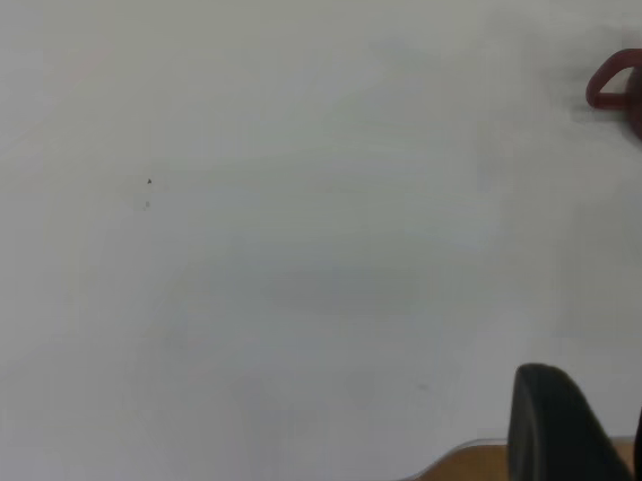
The distance from the camera to the spot at (517, 306) comes out to 487 mm.
From the lens, the spot at (380, 279) is about 499 mm away.
Between the spot at (148, 10) and the spot at (615, 259), the one that lies farther from the camera is the spot at (148, 10).
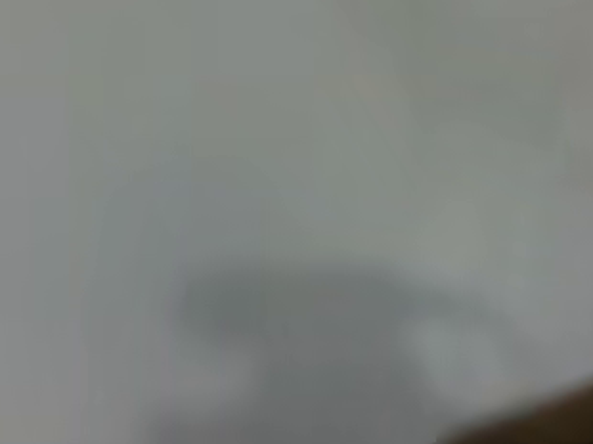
The distance from the camera to the spot at (2, 66) comes out to 556 mm.
From the lens, the spot at (285, 295) is about 546 mm away.
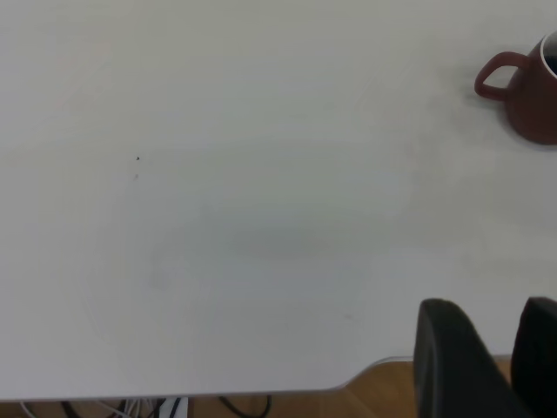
The distance from the camera to the spot at (345, 182) comes out to 524 mm.
From the lens, the spot at (325, 193) is about 519 mm away.
